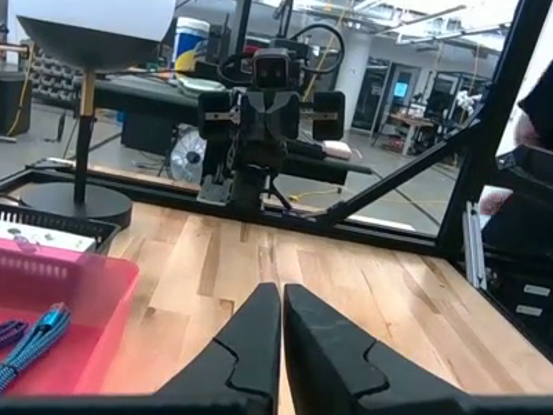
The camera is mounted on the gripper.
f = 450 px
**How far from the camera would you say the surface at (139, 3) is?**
about 0.655 m

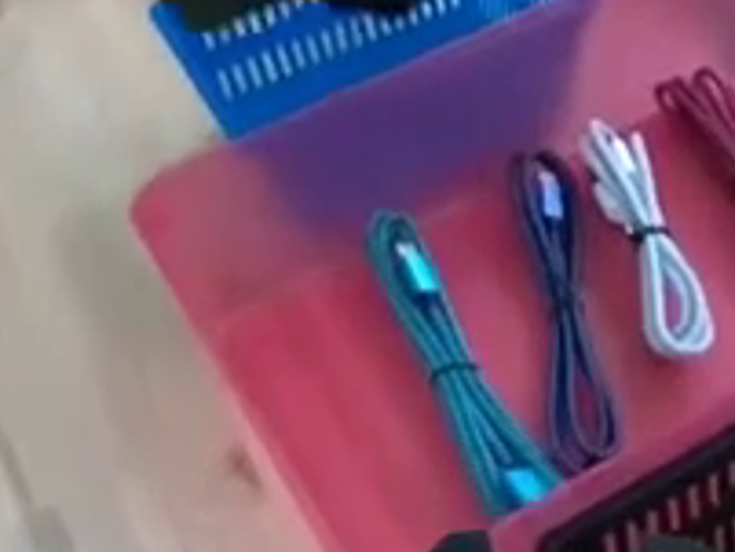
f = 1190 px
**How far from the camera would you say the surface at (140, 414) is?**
about 0.429 m

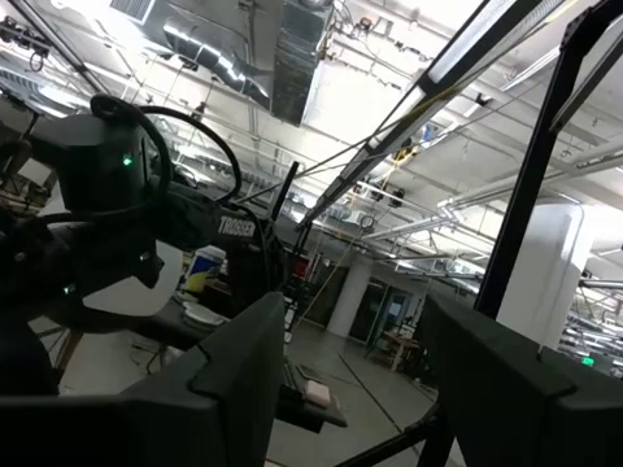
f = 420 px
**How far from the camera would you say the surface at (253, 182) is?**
about 5.611 m

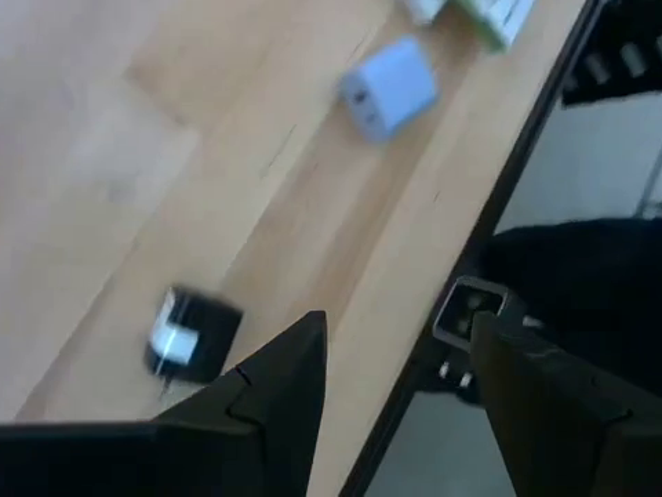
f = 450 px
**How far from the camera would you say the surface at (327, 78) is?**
about 0.237 m

